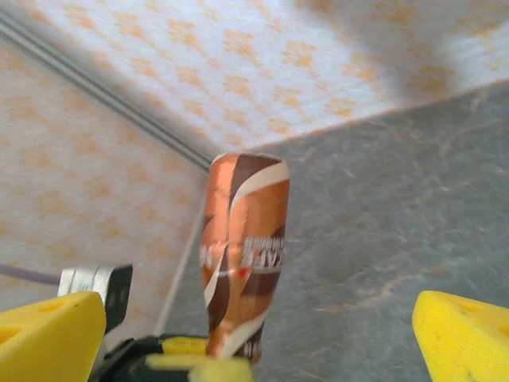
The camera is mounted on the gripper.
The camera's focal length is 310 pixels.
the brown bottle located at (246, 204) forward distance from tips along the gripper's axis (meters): 0.107
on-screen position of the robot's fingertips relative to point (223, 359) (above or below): above
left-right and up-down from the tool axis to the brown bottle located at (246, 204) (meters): 0.007 left; 0.025 down
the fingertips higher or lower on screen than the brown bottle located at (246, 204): lower
